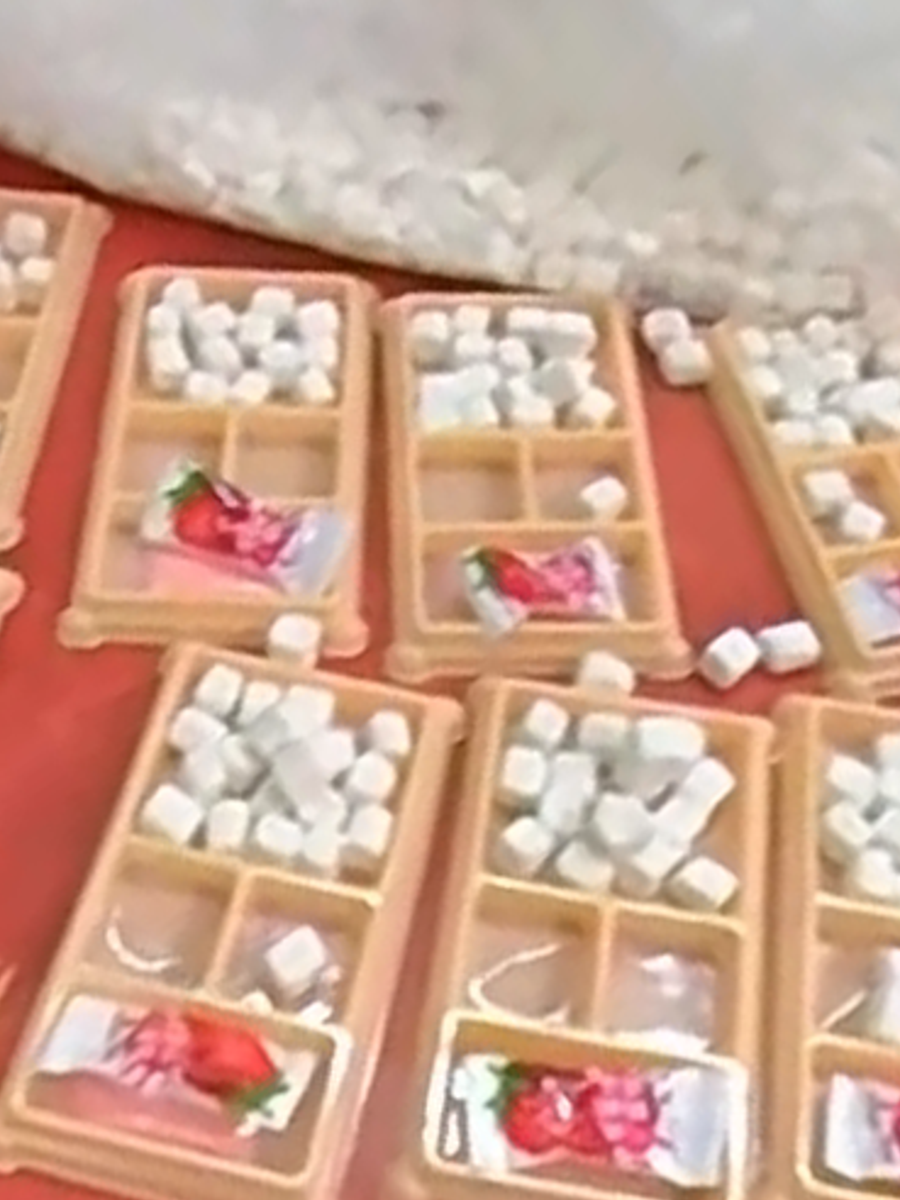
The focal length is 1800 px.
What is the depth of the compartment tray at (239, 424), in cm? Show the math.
Endpoints: (224, 267), (224, 645)
True size ≈ 11.1 cm
Apparent size = 645 - 267 = 378 px
Distance from the camera = focal length * true size / apparent size = 1800 * 11.1 / 378 = 52.9 cm
